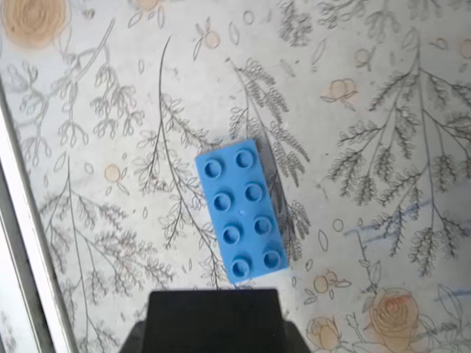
To end up at the light blue oblong plastic brick @ (242, 208), does the black brick @ (214, 315) have to move farther from the camera or closer to it?
A) farther B) closer
A) farther

Is the light blue oblong plastic brick @ (242, 208) too wide to go between the gripper's fingers at their full opening of 2 cm?
A) Yes B) No
A) Yes

